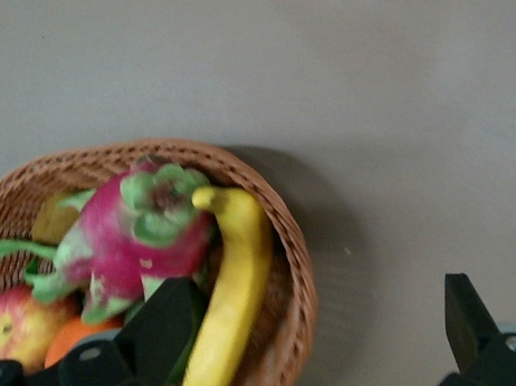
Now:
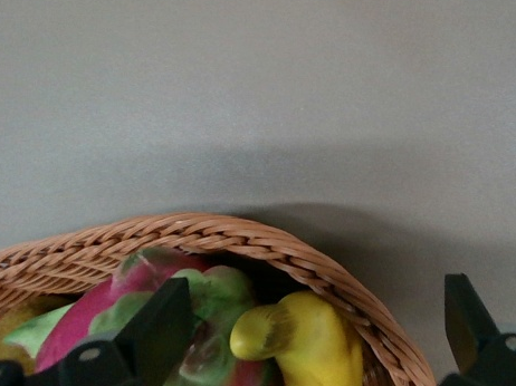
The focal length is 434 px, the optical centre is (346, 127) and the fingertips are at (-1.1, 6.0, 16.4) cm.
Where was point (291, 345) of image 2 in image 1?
[226, 210]
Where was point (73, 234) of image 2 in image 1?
[103, 145]
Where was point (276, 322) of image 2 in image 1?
[218, 195]
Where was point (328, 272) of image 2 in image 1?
[254, 179]
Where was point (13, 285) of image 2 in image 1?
[60, 175]
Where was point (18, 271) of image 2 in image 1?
[66, 166]
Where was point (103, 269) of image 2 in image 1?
[119, 169]
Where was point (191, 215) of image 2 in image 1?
[177, 140]
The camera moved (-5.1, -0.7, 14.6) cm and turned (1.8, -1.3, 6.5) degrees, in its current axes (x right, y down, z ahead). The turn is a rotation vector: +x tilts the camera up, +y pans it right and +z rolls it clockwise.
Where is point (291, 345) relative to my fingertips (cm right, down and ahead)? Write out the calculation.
In image 1: (226, 210)
Lens distortion: small
Corrected for the turn = (226, 210) rotated by (-1.8, 1.3, -6.5) degrees = (247, 236)
Parallax in y = 236 - 345 = -109 px
Pixels from centre = 236 - 127 = 109 px
Depth = (focal length × move down - pixels from centre × move ahead) / parallax = (434 × (-0.7) - 109 × 14.6) / (-109) = (-303.8 - 1591.4) / (-109) = -1895.2 / (-109) = 17.4 cm
Right of the camera = (x - centre x) × depth / focal length = (291 - 346) × 17.4 / 434 = -2.2 cm
Down from the camera = (y - centre y) × depth / focal length = (345 - 127) × 17.4 / 434 = 8.7 cm
Offset = (right, down, depth) - fingertips = (-2.2, 8.7, 17.4) - (-1.1, 6.0, 16.4) = (-1.1, 2.7, 1.0) cm
Between the fingers? no
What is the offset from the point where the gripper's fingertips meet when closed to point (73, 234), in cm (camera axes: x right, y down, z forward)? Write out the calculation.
In image 1: (103, 145)
Lens distortion: small
Corrected for the turn = (103, 145) rotated by (-1.8, 1.3, -6.5) degrees = (119, 185)
Parallax in y = 185 - 234 = -49 px
Pixels from centre = 185 - 127 = 58 px
Depth = (focal length × move down - pixels from centre × move ahead) / parallax = (434 × (-0.7) - 58 × 14.6) / (-49) = (-303.8 - 846.8) / (-49) = -1150.6 / (-49) = 23.5 cm
Right of the camera ≈ -15.0 cm
Down from the camera ≈ 5.9 cm
Offset = (right, down, depth) - fingertips = (-15.0, 5.9, 23.5) - (-1.1, 6.0, 16.4) = (-13.9, -0.1, 7.1) cm
Between the fingers? no
